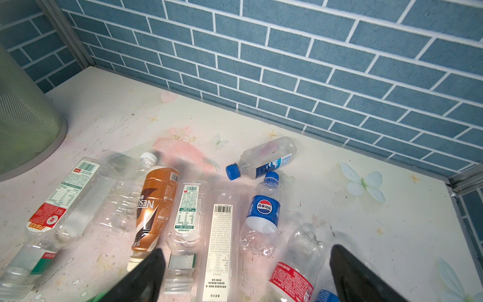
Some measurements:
Viewed through the wrist-mounted camera, the red-labelled bottle at 292,279 is displaced vertically from the gripper's boresight by 6.7 inches down.
The TCP must translate sideways to align with the red-labelled bottle at 292,279, by 2.7 inches to the right.
In the gripper's forward direction, the gap from the tips to the red-labelled bottle at 292,279 measures 3.3 inches.
